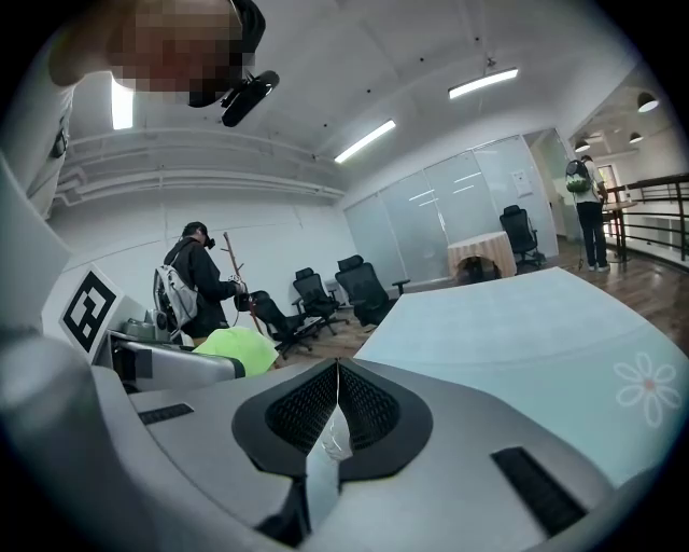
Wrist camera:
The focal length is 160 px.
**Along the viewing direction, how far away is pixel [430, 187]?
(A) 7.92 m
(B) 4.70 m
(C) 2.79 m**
C

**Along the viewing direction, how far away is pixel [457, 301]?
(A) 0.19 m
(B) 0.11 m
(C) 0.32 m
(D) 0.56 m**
D

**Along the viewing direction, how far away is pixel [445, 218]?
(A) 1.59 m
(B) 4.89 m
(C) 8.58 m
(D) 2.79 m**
D

